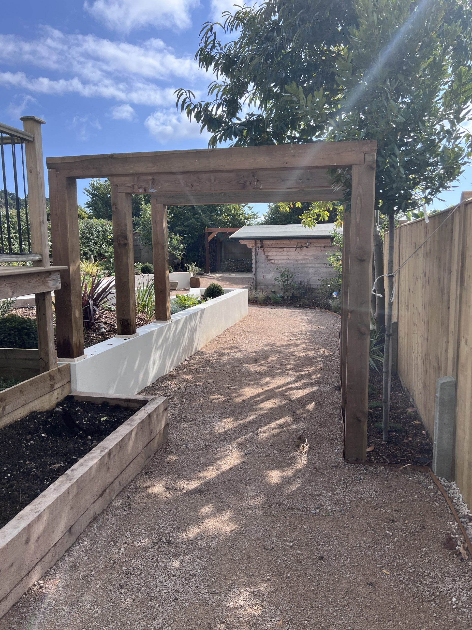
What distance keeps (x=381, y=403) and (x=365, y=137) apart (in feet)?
8.83

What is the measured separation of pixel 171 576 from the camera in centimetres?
205

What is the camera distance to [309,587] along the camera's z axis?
1987 mm

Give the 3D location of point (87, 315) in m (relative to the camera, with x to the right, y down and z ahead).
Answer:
(-1.91, 0.01, 5.41)

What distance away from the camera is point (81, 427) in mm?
3104

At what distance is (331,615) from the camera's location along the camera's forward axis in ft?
5.96

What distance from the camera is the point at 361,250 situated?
10.1 ft

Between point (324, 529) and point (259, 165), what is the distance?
2548 mm

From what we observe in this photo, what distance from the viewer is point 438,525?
243 centimetres

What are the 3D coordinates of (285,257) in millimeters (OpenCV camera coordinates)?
(1716, -1979, 14477)

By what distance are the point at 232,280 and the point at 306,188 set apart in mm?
14686

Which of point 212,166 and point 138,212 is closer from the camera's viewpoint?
point 212,166

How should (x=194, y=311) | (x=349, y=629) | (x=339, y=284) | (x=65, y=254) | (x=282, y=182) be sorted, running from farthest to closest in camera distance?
(x=339, y=284)
(x=194, y=311)
(x=282, y=182)
(x=65, y=254)
(x=349, y=629)

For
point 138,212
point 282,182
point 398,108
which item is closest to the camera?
point 398,108

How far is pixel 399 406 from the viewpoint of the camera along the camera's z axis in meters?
4.40

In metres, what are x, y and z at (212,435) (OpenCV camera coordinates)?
(-0.21, 1.10, 3.84)

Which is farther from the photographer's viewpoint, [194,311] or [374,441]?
[194,311]

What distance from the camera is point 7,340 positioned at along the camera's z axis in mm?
4145

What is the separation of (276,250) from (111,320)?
9329 mm

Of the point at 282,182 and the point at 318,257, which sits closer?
the point at 282,182

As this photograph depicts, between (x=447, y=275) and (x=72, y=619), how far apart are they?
291 centimetres

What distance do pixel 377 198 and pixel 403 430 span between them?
202cm

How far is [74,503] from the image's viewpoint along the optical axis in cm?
225
